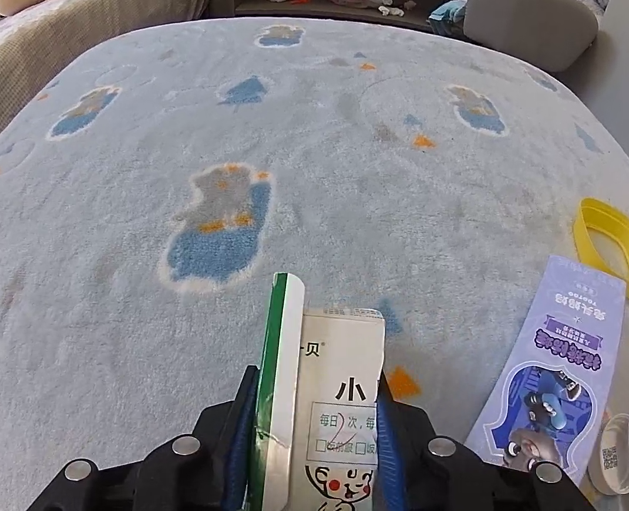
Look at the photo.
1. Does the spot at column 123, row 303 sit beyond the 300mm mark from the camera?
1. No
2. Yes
1
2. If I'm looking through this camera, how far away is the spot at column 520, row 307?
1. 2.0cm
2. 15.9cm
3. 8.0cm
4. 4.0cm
2
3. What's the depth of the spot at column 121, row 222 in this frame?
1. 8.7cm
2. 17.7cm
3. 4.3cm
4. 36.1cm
2
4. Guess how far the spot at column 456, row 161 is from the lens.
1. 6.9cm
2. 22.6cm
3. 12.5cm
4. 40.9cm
2
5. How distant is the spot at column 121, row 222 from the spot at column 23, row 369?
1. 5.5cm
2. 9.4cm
2
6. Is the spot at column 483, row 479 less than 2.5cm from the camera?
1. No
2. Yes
1
